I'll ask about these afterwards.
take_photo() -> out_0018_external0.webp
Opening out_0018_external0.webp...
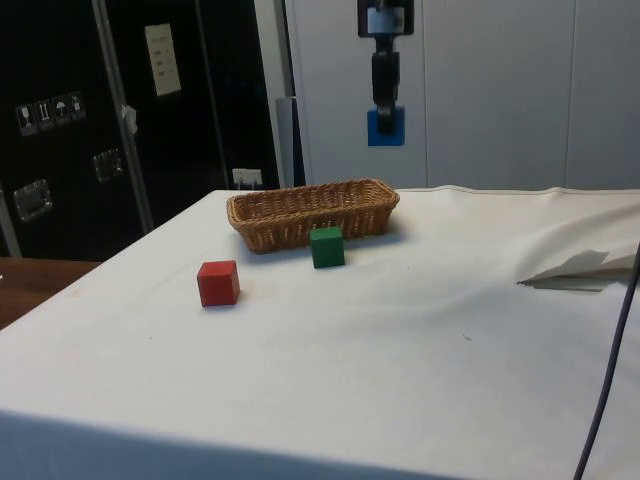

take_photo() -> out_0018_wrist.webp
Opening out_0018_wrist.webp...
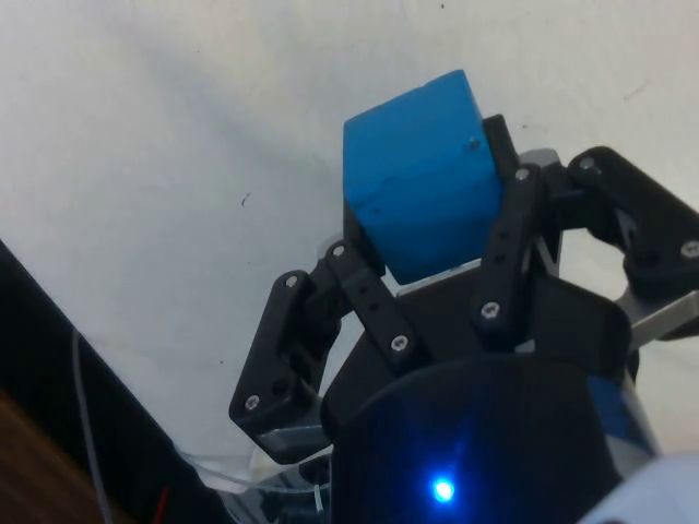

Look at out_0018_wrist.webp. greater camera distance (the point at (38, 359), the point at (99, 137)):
The point at (38, 359).
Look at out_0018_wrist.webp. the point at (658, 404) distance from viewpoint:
26.1 in.
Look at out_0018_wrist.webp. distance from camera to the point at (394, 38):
17.3 in.
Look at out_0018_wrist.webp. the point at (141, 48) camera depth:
18.2 in.
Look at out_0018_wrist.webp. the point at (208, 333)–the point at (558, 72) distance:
15.8 in.
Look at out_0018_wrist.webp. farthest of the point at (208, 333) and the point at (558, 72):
The point at (208, 333).
